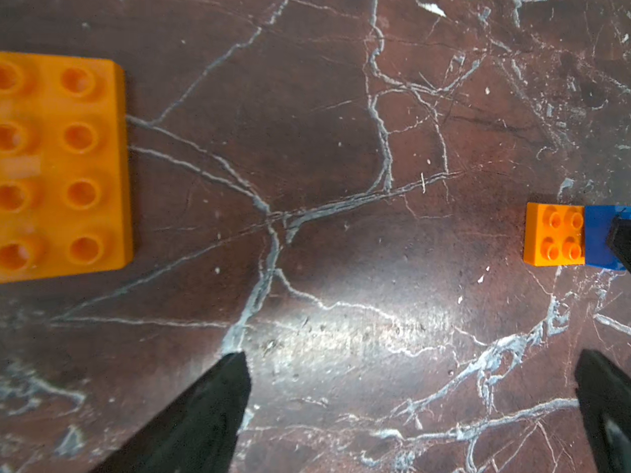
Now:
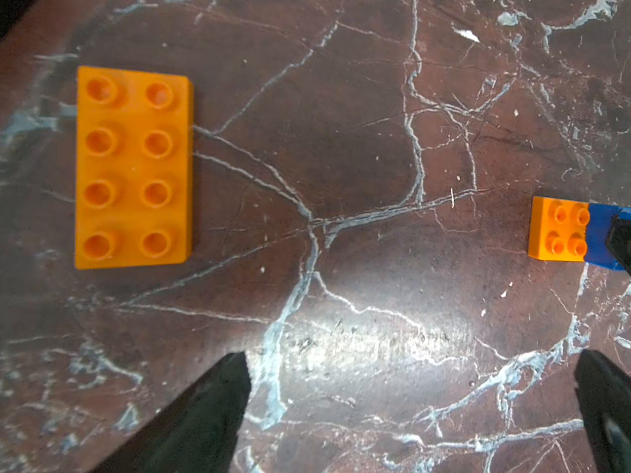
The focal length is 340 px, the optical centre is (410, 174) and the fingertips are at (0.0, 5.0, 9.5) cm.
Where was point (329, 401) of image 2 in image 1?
[300, 403]
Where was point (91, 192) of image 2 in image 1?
[1, 196]
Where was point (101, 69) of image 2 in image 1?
[3, 53]
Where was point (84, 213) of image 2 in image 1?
out of view
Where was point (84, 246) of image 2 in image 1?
out of view
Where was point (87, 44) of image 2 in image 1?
out of view
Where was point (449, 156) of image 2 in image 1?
[418, 139]
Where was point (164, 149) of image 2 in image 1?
[88, 143]
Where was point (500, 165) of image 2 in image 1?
[472, 146]
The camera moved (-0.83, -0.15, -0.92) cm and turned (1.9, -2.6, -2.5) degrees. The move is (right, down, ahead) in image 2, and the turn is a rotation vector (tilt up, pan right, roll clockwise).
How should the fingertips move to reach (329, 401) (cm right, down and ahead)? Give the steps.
In image 1: (300, 403)
Lens distortion: small
With the camera's turn undone = (300, 403) rotated by (-1.9, 2.6, 2.5) degrees = (304, 412)
Parallax in x = 304 - 329 = -25 px
Pixels from centre = 304 - 410 = -106 px
Depth = (focal length · move right - pixels from centre · move ahead) / parallax = (340 · (-0.83) - (-106) · (-0.92)) / (-25) = (-282.2 - 97.52) / (-25) = -379.72 / (-25) = 15.2 cm
Right of the camera ≈ -3.6 cm
Down from the camera ≈ 9.5 cm
Offset = (right, down, depth) - fingertips = (-3.6, 9.5, 15.2) - (0.0, 5.0, 9.5) = (-3.6, 4.5, 5.7) cm
Between the fingers? no
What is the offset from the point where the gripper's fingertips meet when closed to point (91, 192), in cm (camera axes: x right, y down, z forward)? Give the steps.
In image 1: (1, 196)
Lens distortion: small
With the camera's turn undone = (1, 196) rotated by (-1.9, 2.6, 2.5) degrees = (35, 189)
Parallax in x = 35 - 91 = -56 px
Pixels from centre = 35 - 410 = -375 px
Depth = (focal length · move right - pixels from centre · move ahead) / parallax = (340 · (-0.83) - (-375) · (-0.92)) / (-56) = (-282.2 - 345) / (-56) = -627.2 / (-56) = 11.2 cm
Right of the camera = (x - centre x) · depth / focal length = (91 - 410) · 11.2 / 340 = -10.5 cm
Down from the camera = (y - centre y) · depth / focal length = (192 - 174) · 11.2 / 340 = 0.6 cm
Offset = (right, down, depth) - fingertips = (-10.5, 0.6, 11.2) - (0.0, 5.0, 9.5) = (-10.5, -4.4, 1.7) cm
Between the fingers? no
